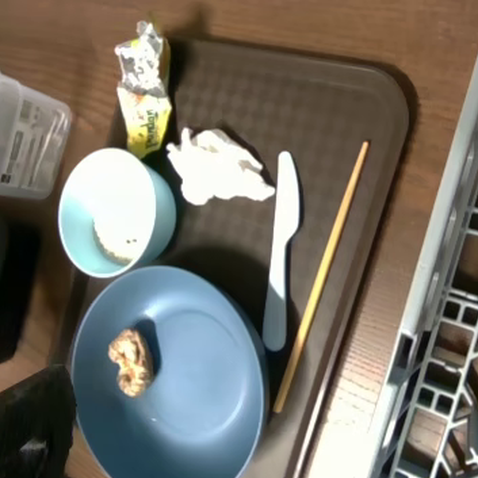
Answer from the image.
sideways alignment to the tray at column 298, row 103 (centimetres) ... left: 0.8
L/R of the light blue cup at column 114, row 187 w.r.t. gripper ... left
the tray at column 298, row 103 vertical alignment error from the gripper's centerline, hand camera (centimetres) ... up: 2.1
remaining fingertip advance to the tray at column 298, row 103 (centimetres) ... 33.1
